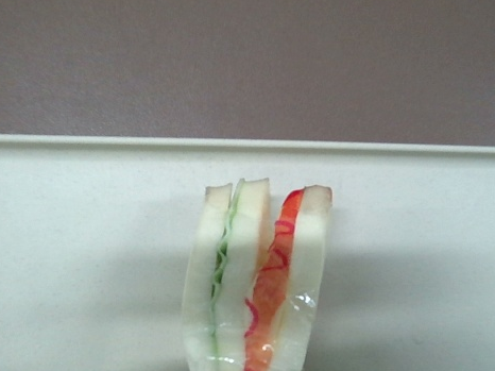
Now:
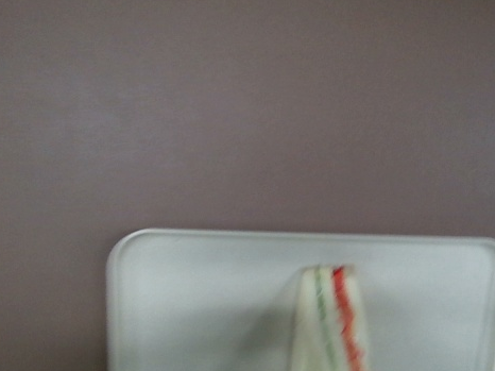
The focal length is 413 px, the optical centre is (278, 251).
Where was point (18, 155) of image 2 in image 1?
out of view
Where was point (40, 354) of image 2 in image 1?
out of view
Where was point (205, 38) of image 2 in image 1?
out of view
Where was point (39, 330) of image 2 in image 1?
out of view
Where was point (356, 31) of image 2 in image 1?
out of view
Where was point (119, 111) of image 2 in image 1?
out of view
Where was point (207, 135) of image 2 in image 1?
out of view
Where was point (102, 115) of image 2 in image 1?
out of view
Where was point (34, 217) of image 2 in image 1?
out of view
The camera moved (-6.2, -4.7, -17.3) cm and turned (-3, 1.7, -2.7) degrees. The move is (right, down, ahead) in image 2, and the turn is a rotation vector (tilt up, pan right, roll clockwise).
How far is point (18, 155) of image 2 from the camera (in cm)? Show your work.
In image 1: out of view, so can't triangulate
Depth ~ 32.3 cm
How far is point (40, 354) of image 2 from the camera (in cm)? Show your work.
In image 1: out of view, so can't triangulate
Depth ~ 35.1 cm
